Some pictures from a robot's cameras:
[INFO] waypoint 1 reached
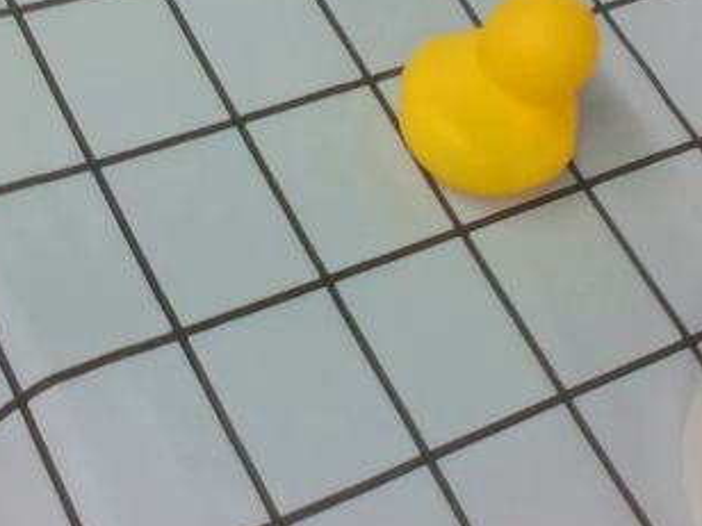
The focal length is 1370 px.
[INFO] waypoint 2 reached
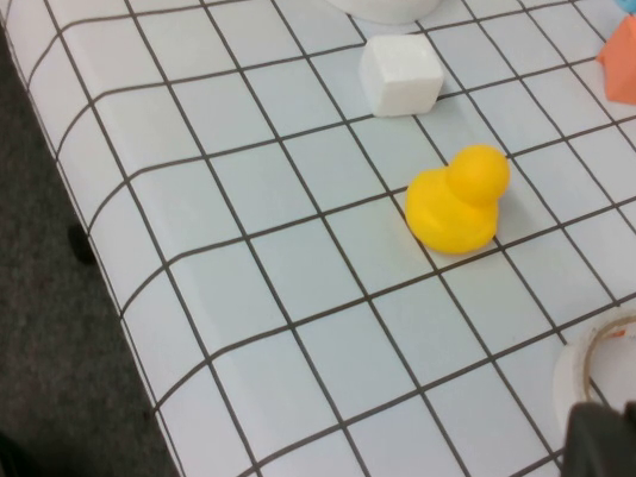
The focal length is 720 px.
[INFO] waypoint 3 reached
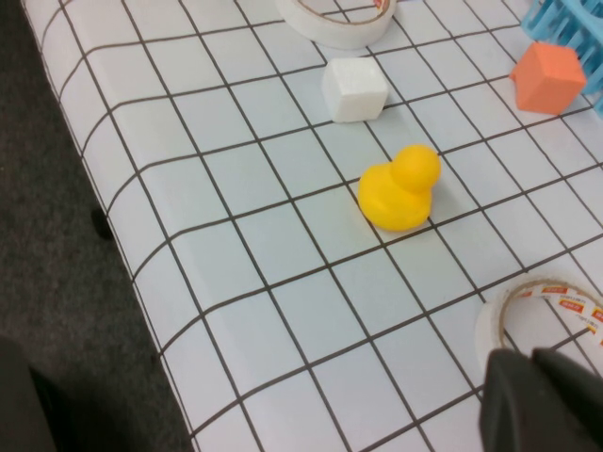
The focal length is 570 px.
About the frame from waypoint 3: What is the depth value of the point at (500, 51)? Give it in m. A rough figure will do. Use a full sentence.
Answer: Along the camera's viewing axis, the point at (500, 51) is 0.50 metres out.
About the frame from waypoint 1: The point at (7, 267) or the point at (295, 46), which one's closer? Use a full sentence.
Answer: Looking at the point at (295, 46) and the point at (7, 267), what sits nearer the lens is the point at (7, 267).
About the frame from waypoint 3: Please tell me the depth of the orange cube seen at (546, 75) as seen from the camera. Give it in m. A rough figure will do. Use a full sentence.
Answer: The distance between the camera and the orange cube seen at (546, 75) comes out to 0.43 metres.
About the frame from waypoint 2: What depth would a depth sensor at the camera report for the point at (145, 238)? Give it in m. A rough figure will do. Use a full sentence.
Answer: The point at (145, 238) appears at a camera distance of 0.35 metres.
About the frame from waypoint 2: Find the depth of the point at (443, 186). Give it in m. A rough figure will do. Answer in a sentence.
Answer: The distance between the camera and the point at (443, 186) comes out to 0.36 metres.
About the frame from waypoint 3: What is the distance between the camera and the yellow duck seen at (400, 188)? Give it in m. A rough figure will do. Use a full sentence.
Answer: Along the camera's viewing axis, the yellow duck seen at (400, 188) is 0.35 metres out.
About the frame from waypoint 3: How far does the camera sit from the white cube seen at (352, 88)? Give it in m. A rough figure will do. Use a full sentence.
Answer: The white cube seen at (352, 88) has a depth from the camera of 0.39 metres.
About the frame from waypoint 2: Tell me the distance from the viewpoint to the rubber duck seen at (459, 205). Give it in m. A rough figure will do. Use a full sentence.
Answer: The rubber duck seen at (459, 205) has a depth from the camera of 0.35 metres.
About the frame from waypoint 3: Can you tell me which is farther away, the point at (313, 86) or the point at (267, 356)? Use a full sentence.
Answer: Comparing the point at (313, 86) with the point at (267, 356), the object at greater depth is the point at (313, 86).
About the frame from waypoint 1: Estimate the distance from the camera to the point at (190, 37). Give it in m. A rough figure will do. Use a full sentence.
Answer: The z-distance from the camera to the point at (190, 37) is 0.37 metres.
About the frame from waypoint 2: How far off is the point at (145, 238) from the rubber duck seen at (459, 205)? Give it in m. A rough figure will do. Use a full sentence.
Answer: The rubber duck seen at (459, 205) and the point at (145, 238) sit about 0.15 metres from each other.
